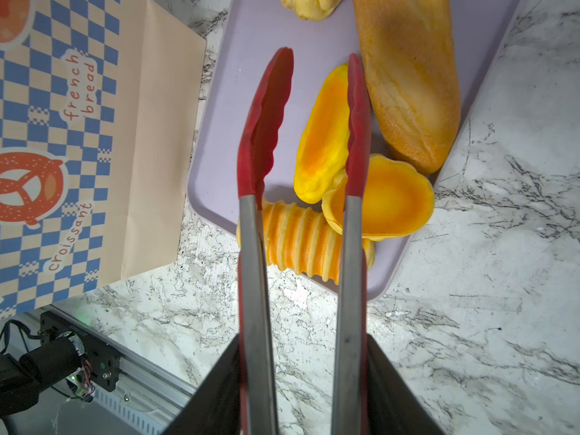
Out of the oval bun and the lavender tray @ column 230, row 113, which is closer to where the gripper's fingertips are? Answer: the oval bun
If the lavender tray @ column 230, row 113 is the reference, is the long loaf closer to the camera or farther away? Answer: closer
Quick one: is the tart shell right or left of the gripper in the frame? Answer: right
